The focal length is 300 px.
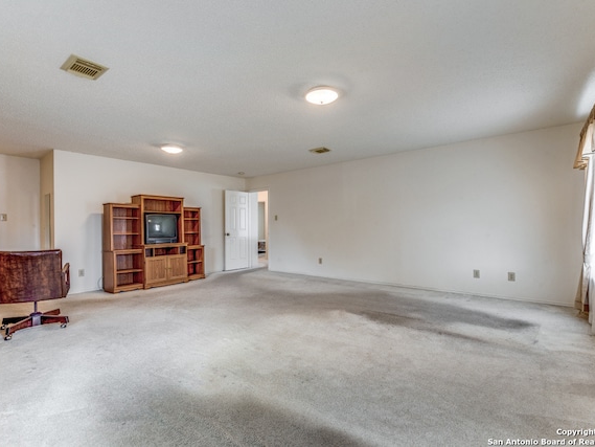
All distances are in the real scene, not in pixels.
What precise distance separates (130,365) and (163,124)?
109 inches

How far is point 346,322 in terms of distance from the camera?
11.2 feet

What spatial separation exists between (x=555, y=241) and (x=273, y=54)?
4.39 metres

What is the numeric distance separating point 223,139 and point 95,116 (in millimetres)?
1601

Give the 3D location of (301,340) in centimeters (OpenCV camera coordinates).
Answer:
(4, 112, 287)

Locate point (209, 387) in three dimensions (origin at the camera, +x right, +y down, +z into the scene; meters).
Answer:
(-0.60, 1.12, 2.03)

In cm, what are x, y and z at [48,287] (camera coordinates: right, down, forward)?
(-266, 68, 311)

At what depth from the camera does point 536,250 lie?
4.28 metres

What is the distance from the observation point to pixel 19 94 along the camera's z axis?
2.79 meters

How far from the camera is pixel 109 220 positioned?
199 inches

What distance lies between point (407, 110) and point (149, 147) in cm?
385

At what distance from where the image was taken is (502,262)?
14.9ft

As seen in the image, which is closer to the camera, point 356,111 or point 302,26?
point 302,26

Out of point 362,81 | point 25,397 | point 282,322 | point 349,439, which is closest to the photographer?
point 349,439

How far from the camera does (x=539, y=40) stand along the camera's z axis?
7.10 feet

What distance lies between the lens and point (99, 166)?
209 inches

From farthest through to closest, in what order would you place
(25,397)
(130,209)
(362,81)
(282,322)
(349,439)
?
(130,209) → (282,322) → (362,81) → (25,397) → (349,439)

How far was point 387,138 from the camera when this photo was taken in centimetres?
454

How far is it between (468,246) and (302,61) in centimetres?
395

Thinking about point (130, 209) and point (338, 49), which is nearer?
point (338, 49)

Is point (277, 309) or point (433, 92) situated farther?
point (277, 309)

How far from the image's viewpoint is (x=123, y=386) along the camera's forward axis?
6.63ft

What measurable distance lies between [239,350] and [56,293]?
7.26 feet
